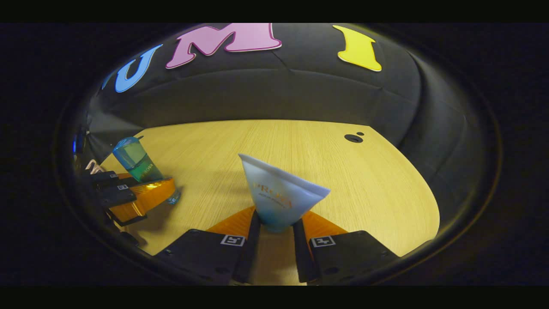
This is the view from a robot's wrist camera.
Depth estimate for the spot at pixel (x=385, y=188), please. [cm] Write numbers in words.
nineteen centimetres

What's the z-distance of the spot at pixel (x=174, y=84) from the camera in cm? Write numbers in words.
thirty-six centimetres

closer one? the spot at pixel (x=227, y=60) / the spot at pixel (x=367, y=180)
the spot at pixel (x=367, y=180)

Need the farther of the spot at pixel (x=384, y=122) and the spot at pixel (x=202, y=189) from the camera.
the spot at pixel (x=384, y=122)

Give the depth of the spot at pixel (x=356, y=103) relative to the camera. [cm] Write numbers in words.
forty-two centimetres

